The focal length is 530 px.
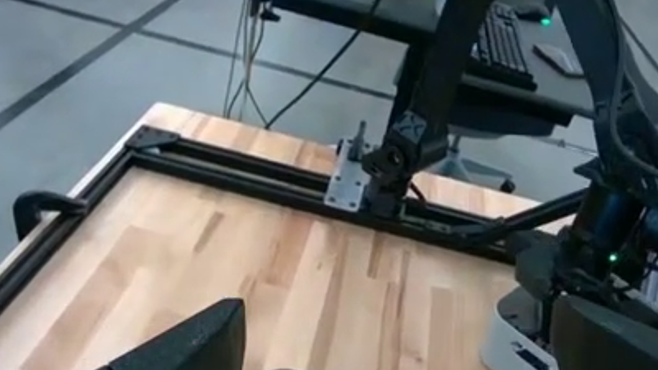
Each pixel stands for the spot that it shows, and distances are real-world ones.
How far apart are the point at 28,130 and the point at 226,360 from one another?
2425 mm

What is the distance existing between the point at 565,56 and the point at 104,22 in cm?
264.5

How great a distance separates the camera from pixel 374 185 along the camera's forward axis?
753 millimetres

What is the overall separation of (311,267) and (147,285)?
0.198m

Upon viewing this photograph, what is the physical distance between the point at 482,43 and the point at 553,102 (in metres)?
0.205

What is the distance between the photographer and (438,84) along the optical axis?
0.623m

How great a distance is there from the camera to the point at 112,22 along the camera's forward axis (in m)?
3.132

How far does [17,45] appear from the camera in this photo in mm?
2729

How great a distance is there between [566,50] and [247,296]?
113.2cm

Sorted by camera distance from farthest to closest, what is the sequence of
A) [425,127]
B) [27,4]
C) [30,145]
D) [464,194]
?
1. [27,4]
2. [30,145]
3. [464,194]
4. [425,127]

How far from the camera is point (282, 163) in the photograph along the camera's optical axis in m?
0.827

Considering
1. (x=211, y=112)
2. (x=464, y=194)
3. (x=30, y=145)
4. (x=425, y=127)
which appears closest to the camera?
(x=425, y=127)

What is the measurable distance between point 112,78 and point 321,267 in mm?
2295

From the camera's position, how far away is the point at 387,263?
0.709 meters

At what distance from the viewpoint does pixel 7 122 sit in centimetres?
221.4

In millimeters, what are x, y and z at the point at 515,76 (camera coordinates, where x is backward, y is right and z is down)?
(-1110, 389, -224)

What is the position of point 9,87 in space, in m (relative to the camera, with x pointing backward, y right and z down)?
(-2.412, -1.395, -0.419)

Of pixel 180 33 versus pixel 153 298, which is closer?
pixel 153 298

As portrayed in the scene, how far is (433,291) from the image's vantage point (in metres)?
0.681

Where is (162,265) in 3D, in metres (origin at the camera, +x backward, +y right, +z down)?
(-0.639, -0.198, 0.097)

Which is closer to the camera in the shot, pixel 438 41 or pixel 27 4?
pixel 438 41

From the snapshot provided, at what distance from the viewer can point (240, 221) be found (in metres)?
0.727

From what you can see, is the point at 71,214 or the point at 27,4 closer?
the point at 71,214
